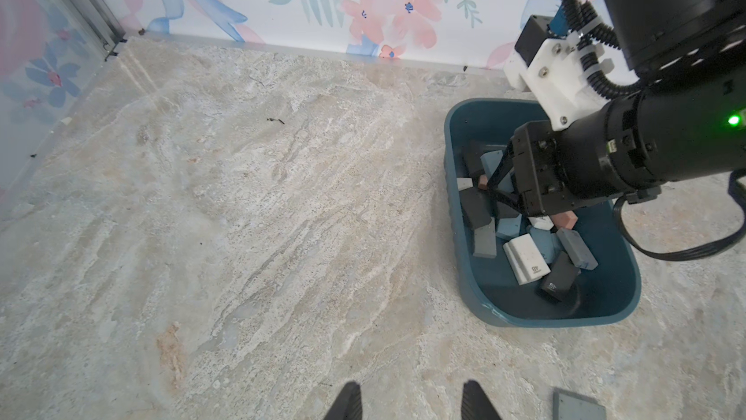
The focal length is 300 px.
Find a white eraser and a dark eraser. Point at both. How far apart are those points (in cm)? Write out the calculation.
White eraser: at (547, 226), depth ≈ 33.1 cm
Dark eraser: at (473, 207), depth ≈ 32.9 cm
Gap in the image plane ≈ 8.5 cm
Depth gap = 33.1 − 32.9 = 0.2 cm
Total distance = √(gap in the image plane² + depth gap²) = √(8.5² + 0.2²) = 8.5 cm
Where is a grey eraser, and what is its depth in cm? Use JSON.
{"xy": [579, 253], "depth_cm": 30.3}
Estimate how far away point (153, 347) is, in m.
0.259
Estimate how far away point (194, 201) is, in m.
0.323
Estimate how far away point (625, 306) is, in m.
0.254
